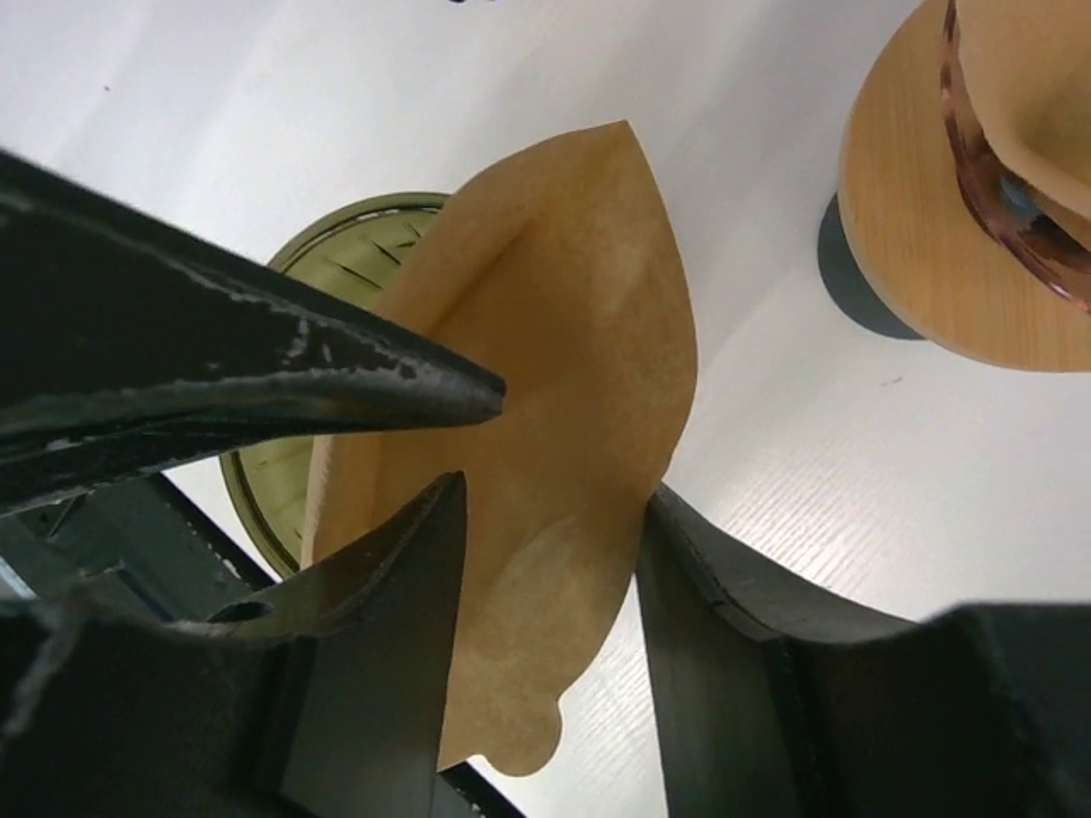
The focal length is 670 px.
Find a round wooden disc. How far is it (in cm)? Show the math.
Location: (923, 251)
Endpoints: (873, 67), (1008, 367)
Apparent span = √((1008 − 873)² + (367 − 67)²) = 329 px
Actual span ≈ 9.5 cm
Distance from the camera = focal length × actual span / apparent span = 670 × 9.5 / 329 = 19.3 cm
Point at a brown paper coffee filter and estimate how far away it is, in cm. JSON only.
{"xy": [548, 276], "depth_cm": 12.7}
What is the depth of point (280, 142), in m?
0.389
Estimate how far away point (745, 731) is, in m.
0.063
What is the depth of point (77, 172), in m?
0.422
